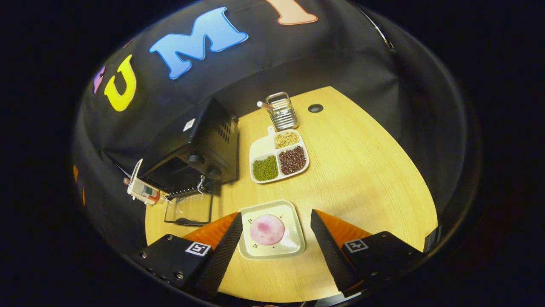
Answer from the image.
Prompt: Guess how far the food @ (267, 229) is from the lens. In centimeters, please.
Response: Its depth is about 26 cm.

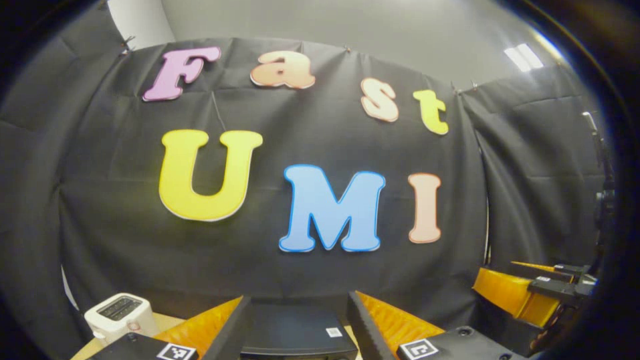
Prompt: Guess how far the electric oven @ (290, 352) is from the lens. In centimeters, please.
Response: Its depth is about 28 cm.

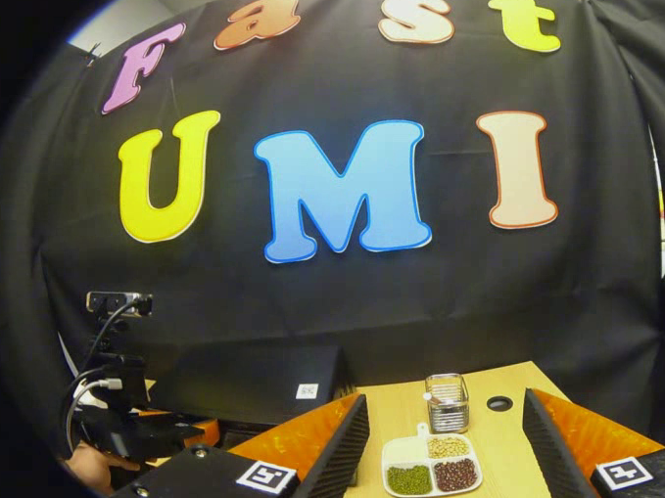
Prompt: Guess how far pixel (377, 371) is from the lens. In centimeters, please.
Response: Its depth is about 65 cm.

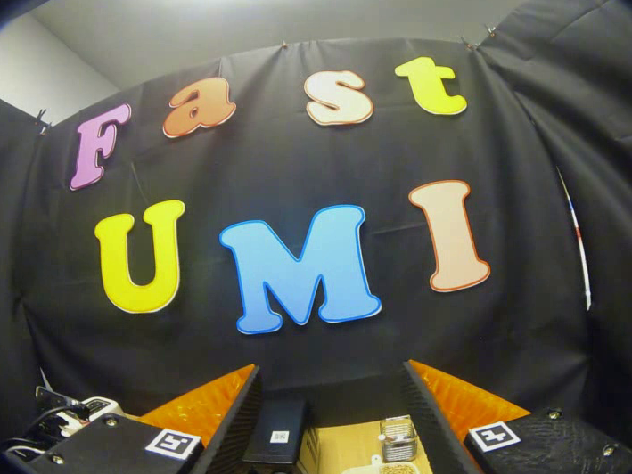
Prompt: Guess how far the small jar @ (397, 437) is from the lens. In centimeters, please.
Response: Its depth is about 43 cm.

